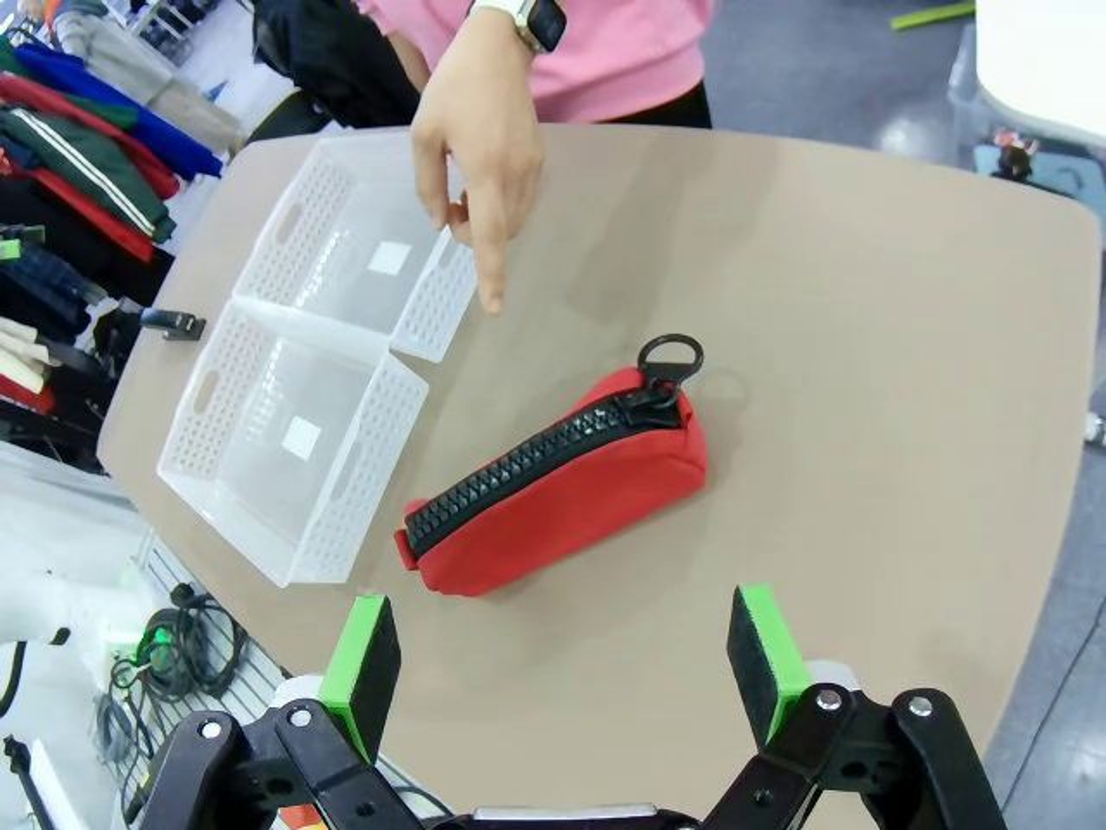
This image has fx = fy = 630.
- the pouch range from camera: 361 millimeters.
- the pouch longest dimension: 204 millimeters.
